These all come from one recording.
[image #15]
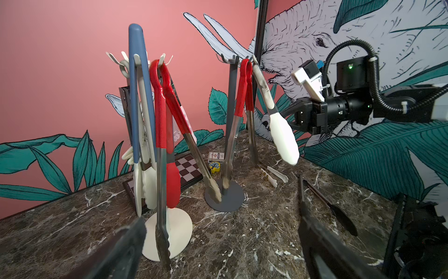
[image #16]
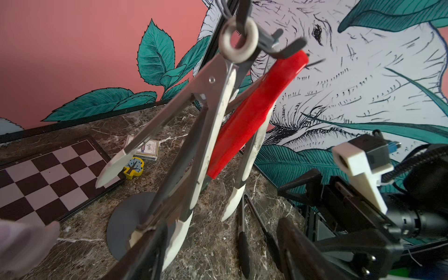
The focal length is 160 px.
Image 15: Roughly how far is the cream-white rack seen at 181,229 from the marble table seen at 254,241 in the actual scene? 20 centimeters
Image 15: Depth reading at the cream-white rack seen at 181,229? 44 centimeters
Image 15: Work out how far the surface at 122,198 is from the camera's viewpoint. 52 centimeters
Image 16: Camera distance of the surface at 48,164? 32 centimeters
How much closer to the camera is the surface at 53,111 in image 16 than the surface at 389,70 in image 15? 13 centimeters
